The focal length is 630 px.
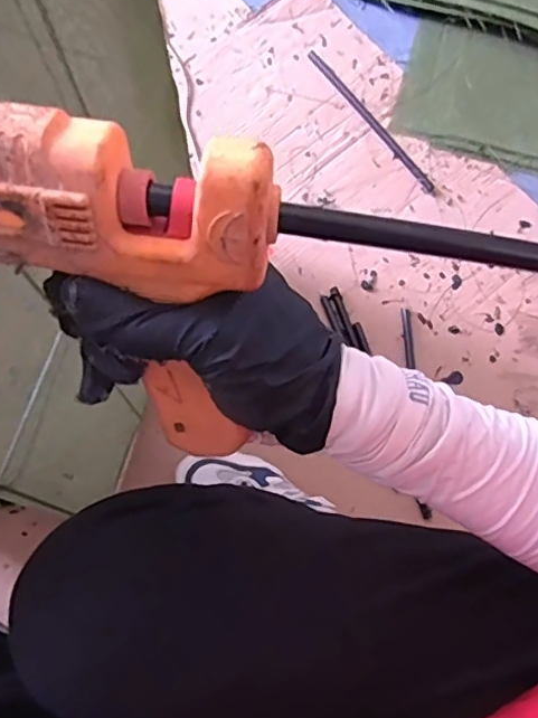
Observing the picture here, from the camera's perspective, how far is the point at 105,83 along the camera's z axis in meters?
0.634

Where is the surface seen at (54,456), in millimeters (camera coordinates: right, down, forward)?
(-202, 95, 608)

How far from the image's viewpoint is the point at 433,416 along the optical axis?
0.972 feet

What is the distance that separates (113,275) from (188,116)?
758 millimetres

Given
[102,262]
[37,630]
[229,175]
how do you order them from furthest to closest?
[37,630]
[102,262]
[229,175]

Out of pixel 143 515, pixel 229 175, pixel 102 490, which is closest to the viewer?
pixel 229 175

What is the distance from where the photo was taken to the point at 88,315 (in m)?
0.255

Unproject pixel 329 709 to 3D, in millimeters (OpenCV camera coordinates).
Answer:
(35, 204, 345)

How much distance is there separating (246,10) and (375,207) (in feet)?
1.191

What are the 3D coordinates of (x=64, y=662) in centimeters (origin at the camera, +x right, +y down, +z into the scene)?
(-10.5, 15.7, 31.7)

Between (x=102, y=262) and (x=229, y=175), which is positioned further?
(x=102, y=262)

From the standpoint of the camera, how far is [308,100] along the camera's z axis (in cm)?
95.1

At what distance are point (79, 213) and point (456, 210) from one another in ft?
2.487

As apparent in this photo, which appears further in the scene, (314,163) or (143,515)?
(314,163)

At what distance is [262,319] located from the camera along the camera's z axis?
0.271m

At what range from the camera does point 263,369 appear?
10.28 inches

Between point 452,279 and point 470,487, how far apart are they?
1.922ft

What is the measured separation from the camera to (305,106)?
950 millimetres

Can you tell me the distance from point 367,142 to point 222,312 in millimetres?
741

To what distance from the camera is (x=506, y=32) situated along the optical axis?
0.947 meters

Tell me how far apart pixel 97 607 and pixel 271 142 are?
748 millimetres

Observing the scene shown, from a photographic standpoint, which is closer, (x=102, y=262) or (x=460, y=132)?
(x=102, y=262)

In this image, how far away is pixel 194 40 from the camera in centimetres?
98.8
